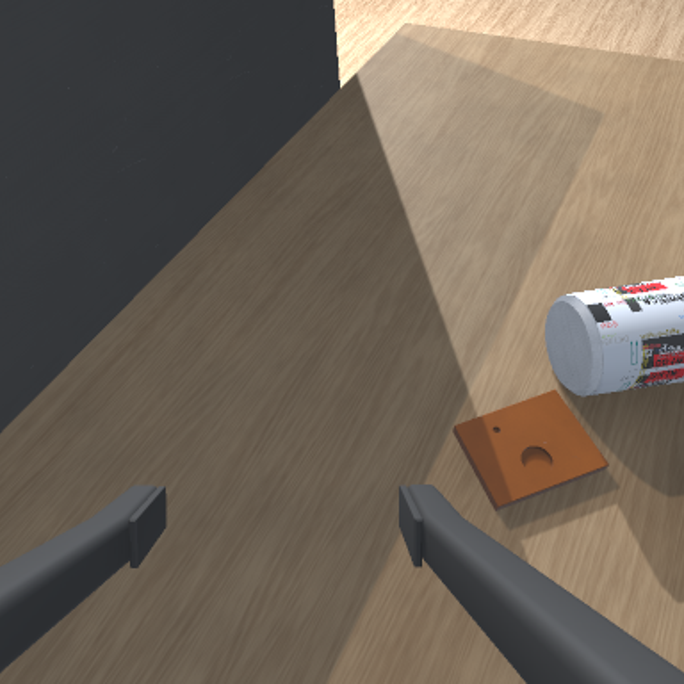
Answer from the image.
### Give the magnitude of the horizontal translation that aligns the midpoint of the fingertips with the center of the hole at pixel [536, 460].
~15.9cm

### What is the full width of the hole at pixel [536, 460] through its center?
~2.1cm

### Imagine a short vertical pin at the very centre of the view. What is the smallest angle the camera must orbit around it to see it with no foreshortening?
~56°

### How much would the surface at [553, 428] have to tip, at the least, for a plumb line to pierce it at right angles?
~0°

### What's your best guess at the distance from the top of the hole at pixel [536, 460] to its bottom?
~0.4cm

